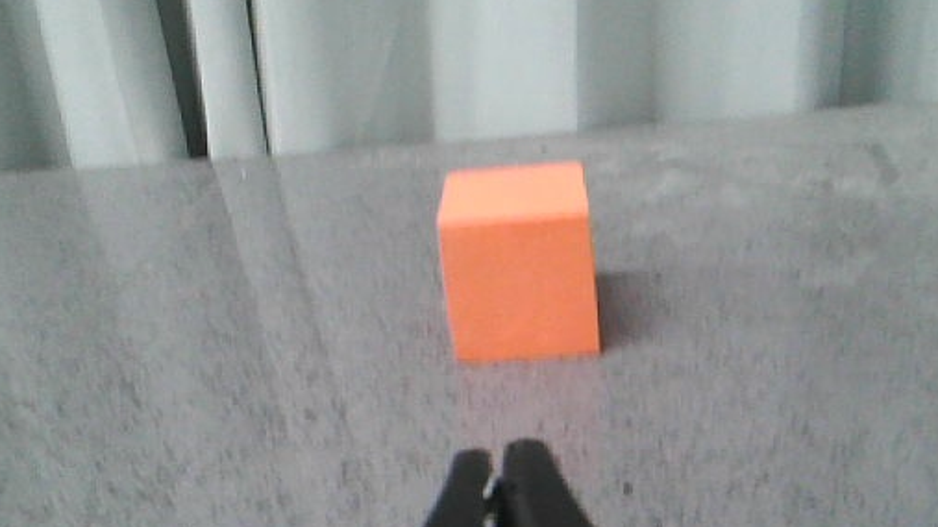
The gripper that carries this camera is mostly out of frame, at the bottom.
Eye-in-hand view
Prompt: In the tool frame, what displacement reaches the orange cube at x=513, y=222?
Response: right: 0.1 centimetres, then down: 3.5 centimetres, then forward: 23.1 centimetres

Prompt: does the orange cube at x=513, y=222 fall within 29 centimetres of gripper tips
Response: yes

